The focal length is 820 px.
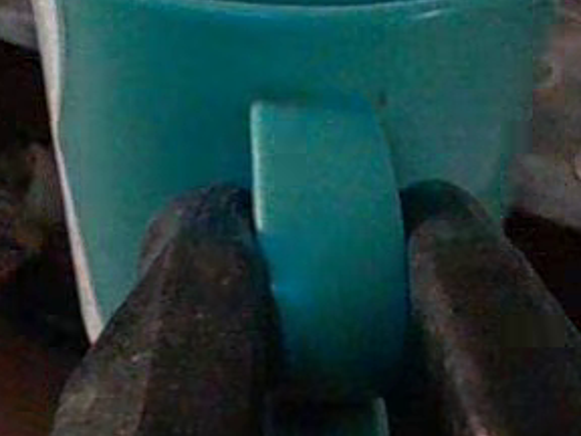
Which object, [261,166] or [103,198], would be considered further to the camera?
[103,198]

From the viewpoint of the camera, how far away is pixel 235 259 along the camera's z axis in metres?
0.075

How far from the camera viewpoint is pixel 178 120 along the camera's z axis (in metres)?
0.097

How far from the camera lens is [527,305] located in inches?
2.74

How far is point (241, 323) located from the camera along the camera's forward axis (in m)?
0.069

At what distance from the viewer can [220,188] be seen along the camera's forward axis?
0.094 metres

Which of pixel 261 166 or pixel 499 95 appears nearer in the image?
pixel 261 166

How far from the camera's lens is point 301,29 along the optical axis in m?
0.087

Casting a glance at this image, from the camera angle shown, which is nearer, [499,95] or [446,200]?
[446,200]

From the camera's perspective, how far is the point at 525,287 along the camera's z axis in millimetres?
72

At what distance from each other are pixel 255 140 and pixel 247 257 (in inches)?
0.66

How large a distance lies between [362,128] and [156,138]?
2.7cm

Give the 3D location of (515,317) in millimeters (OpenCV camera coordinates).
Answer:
(18, 8, 68)

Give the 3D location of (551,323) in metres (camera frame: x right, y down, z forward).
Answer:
(0.021, 0.008, 0.068)

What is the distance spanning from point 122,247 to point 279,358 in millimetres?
46

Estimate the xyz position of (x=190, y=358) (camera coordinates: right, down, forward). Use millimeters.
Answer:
(-8, 11, 64)

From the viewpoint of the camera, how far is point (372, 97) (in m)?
0.094

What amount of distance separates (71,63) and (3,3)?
0.430m

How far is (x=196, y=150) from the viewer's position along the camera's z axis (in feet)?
0.324
